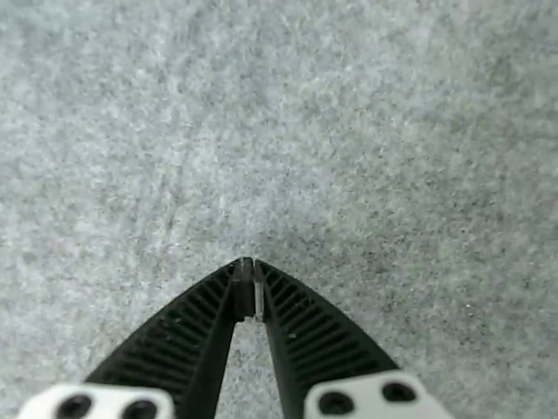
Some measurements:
In camera coordinates, the point at (227, 275) has a depth of 118 mm.
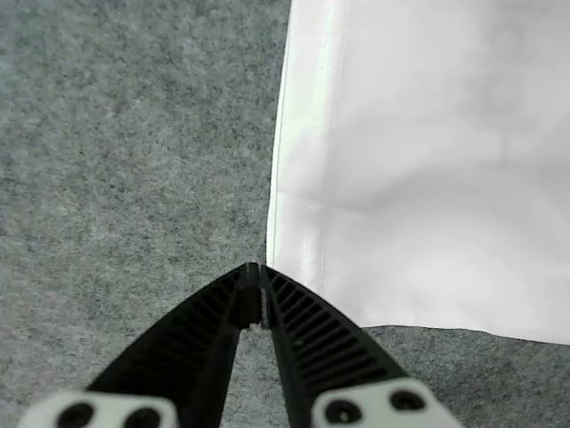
In camera coordinates, the point at (206, 48) has a depth of 141 mm.
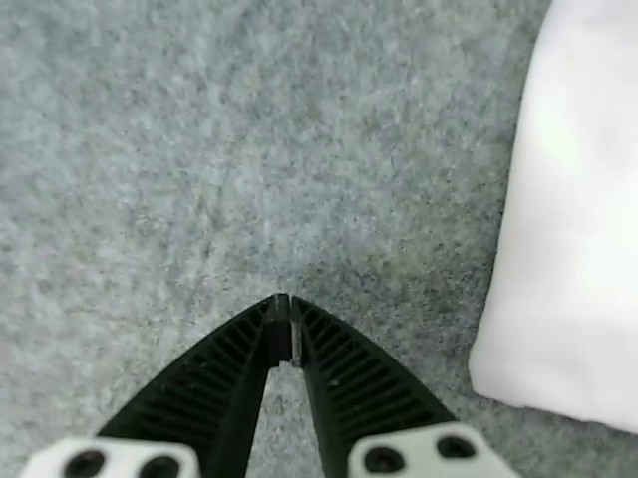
In camera coordinates, the point at (362, 33) has a depth of 123 mm.
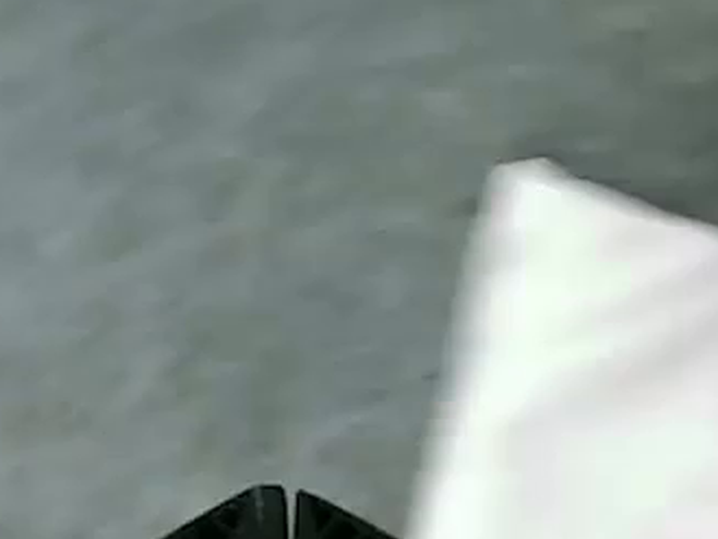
In camera coordinates, the point at (455, 361) has a depth of 245 mm.
